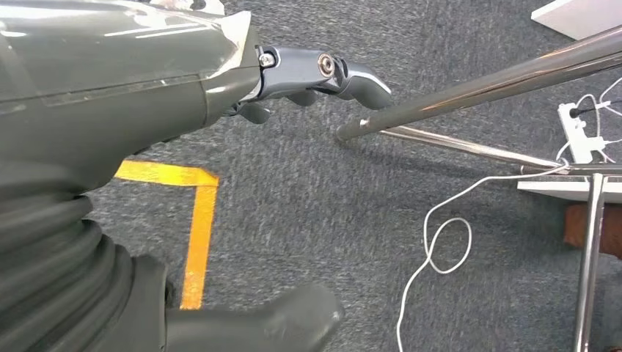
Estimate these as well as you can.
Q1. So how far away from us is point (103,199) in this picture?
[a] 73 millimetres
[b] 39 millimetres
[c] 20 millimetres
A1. [a] 73 millimetres

